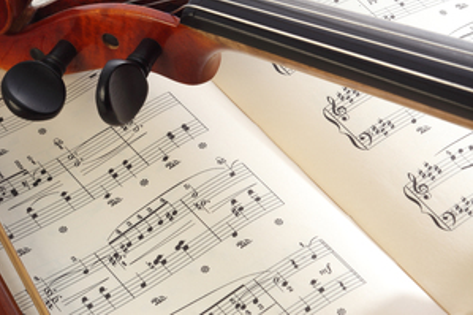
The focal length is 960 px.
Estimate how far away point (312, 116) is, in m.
0.370
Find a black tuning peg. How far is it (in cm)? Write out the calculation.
Location: (125, 84)
Edge pixels: (105, 121), (151, 40)
Size in the image = √((151 − 105)² + (121 − 40)²) = 93 px
Physical size ≈ 3.2 cm
Distance = focal length × physical size / size in the image = 960 × 3.2 / 93 = 33.0 cm
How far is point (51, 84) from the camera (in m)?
0.336
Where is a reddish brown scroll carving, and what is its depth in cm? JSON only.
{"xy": [76, 18], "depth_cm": 34.8}
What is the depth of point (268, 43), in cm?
31.9
